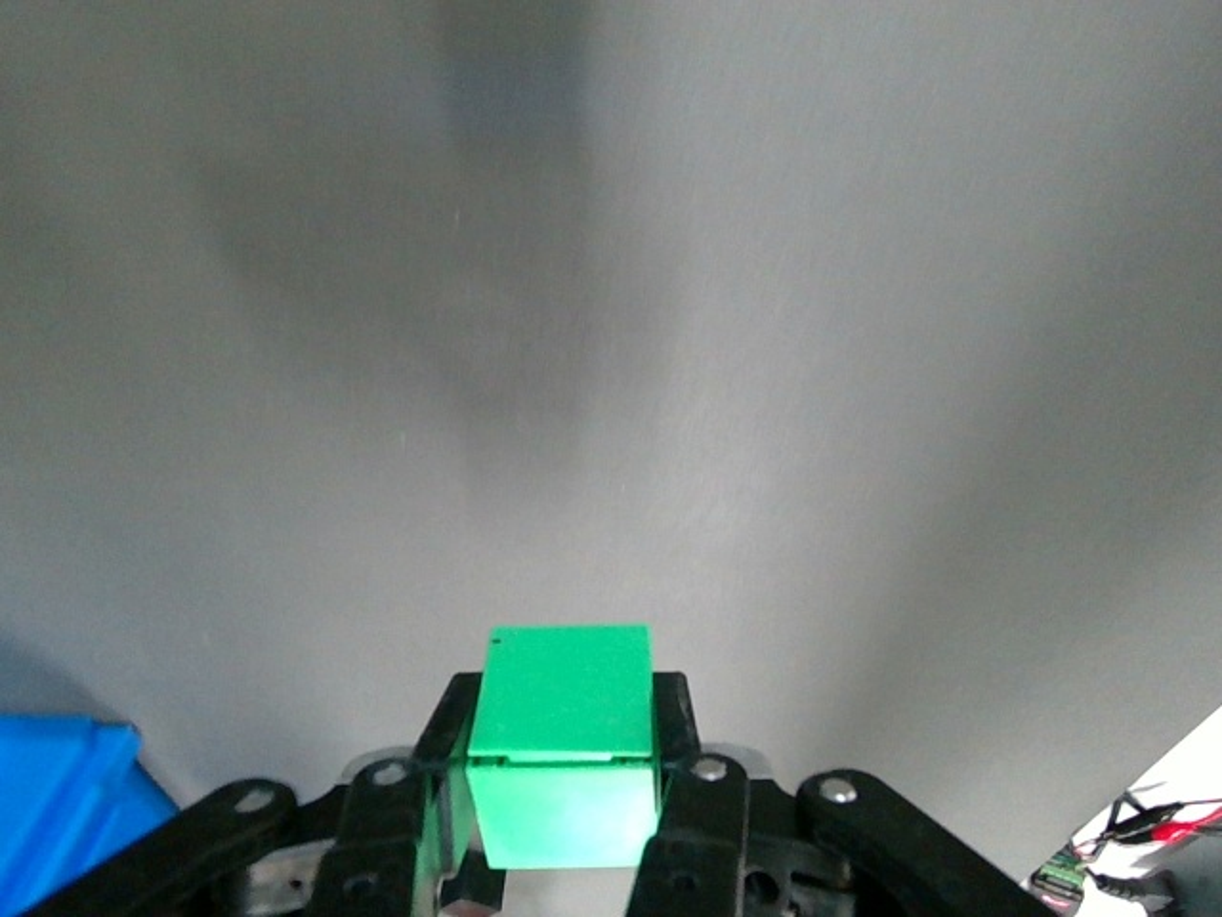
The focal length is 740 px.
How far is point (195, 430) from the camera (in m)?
0.284
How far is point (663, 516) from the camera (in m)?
0.306
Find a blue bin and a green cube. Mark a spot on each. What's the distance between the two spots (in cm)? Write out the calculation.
Blue bin: at (79, 797), depth ≈ 40.5 cm
Green cube: at (562, 763), depth ≈ 13.2 cm
Offset across the image ≈ 31.5 cm
Depth offset = 40.5 - 13.2 = 27.3 cm
Distance = √(offset across the image² + depth offset²) = √(31.5² + 27.3²) = 41.7 cm
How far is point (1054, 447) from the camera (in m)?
0.276
